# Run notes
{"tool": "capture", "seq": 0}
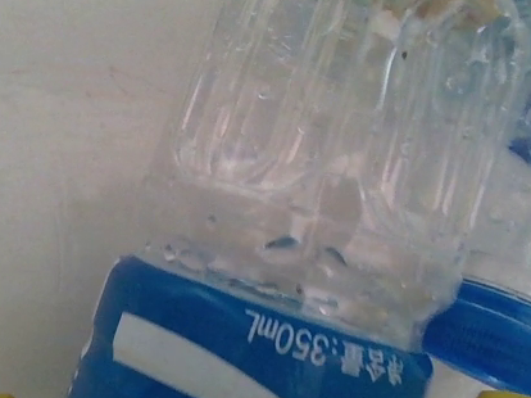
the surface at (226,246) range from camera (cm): 7.5
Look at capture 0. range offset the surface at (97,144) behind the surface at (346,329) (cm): 4.9
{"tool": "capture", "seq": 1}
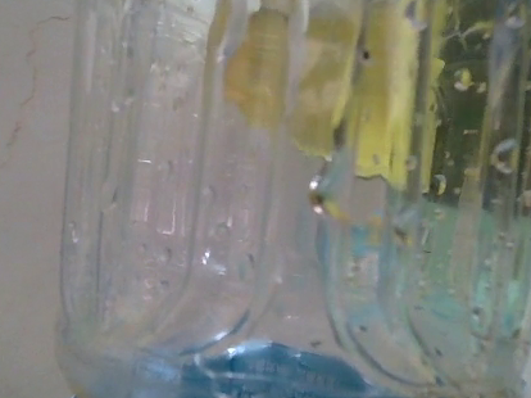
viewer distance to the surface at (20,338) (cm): 22.0
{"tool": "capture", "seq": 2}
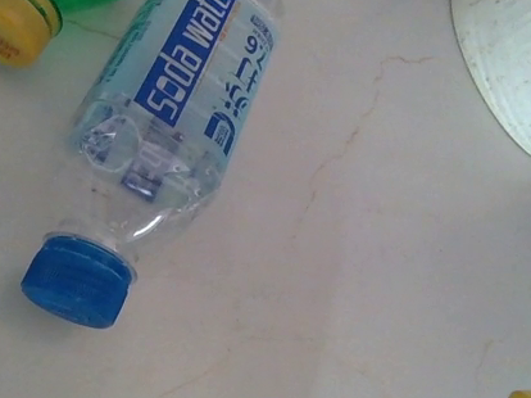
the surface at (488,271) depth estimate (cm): 36.0
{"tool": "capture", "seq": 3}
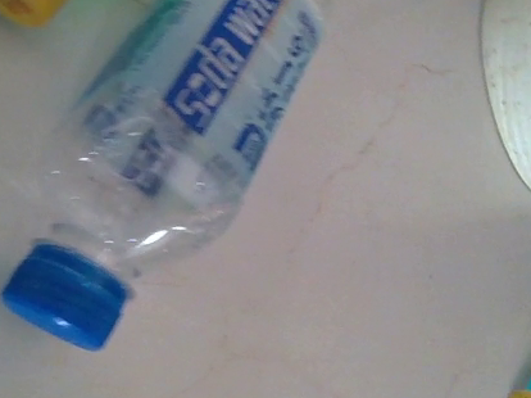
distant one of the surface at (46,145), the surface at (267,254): surface at (267,254)
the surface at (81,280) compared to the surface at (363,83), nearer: surface at (81,280)
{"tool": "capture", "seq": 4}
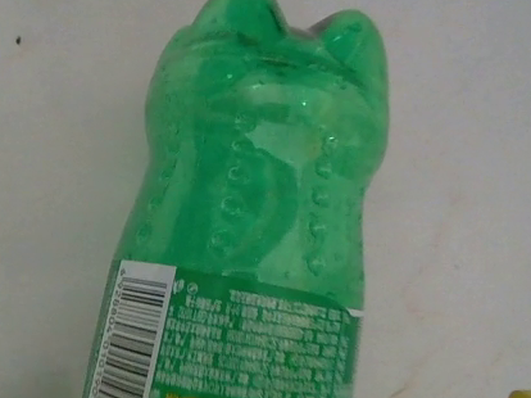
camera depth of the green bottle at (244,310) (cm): 9.1
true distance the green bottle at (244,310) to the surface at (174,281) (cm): 1.4
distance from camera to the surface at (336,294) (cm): 9.8
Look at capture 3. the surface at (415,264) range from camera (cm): 31.5
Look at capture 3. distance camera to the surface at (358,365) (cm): 26.4
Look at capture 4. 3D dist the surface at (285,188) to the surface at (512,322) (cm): 11.3
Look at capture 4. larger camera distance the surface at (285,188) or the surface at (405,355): surface at (405,355)
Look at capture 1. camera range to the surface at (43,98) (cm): 28.9
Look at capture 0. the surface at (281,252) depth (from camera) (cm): 7.3
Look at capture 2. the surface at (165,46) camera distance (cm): 17.8
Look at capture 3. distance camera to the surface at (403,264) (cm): 30.6
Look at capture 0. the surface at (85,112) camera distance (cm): 12.1
